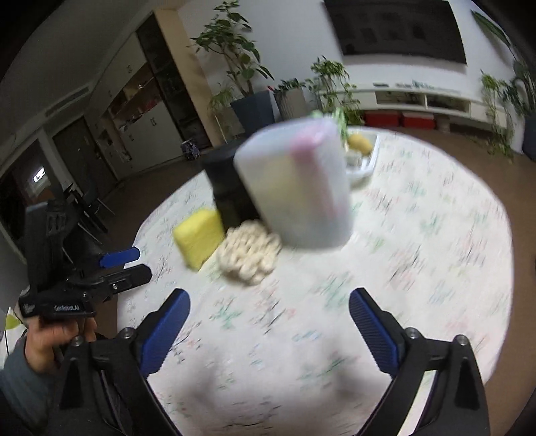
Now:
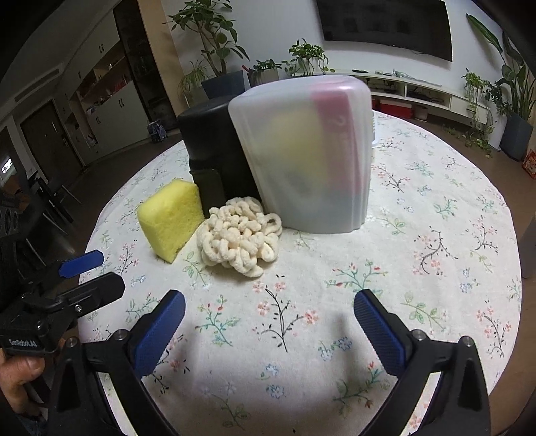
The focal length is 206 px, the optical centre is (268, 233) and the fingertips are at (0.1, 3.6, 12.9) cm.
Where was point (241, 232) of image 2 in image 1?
[248, 249]
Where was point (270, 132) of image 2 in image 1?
[263, 177]
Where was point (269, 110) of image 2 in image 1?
[260, 161]
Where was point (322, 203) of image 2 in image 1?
[307, 227]
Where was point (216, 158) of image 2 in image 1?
[230, 192]
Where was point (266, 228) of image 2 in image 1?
[267, 245]
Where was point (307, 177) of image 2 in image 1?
[293, 209]
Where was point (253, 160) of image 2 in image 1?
[254, 196]
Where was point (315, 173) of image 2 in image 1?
[298, 206]
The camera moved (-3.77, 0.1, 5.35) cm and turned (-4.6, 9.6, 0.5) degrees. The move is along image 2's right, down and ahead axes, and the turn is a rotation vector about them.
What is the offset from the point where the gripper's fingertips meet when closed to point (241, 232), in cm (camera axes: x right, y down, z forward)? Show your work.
In image 1: (248, 249)
Lens distortion: small
Corrected for the turn = (248, 249) rotated by (4.6, -9.6, -0.5) degrees = (212, 233)
Shift in x = 212 - 241 = -29 px
Pixels from centre = 212 - 268 = -56 px
Depth = (focal length * move right - pixels from centre * move ahead) / shift = (206 * (-3.77) - (-56) * 5.35) / (-29) = (-776.62 - (-299.6)) / (-29) = -477.02 / (-29) = 16.4 cm
Right of the camera = (x - centre x) * depth / focal length = (241 - 268) * 16.4 / 206 = -2.1 cm
Down from the camera = (y - centre y) * depth / focal length = (232 - 233) * 16.4 / 206 = -0.1 cm
From the fingertips = (right, down, depth) - fingertips = (-2.1, -0.1, 16.4) - (0.1, 3.6, 12.9) = (-2.2, -3.7, 3.5) cm
Between the fingers? no
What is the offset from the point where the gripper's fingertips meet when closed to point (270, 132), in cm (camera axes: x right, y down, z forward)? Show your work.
In image 1: (263, 177)
Lens distortion: small
Corrected for the turn = (263, 177) rotated by (4.6, -9.6, -0.5) degrees = (227, 158)
Shift in x = 227 - 270 = -43 px
Pixels from centre = 227 - 268 = -41 px
Depth = (focal length * move right - pixels from centre * move ahead) / shift = (206 * (-3.77) - (-41) * 5.35) / (-43) = (-776.62 - (-219.35)) / (-43) = -557.27 / (-43) = 13.0 cm
Right of the camera ~ 0.1 cm
Down from the camera ~ -6.9 cm
From the fingertips = (right, down, depth) - fingertips = (0.1, -6.9, 13.0) - (0.1, 3.6, 12.9) = (0.0, -10.5, 0.1) cm
Between the fingers? no
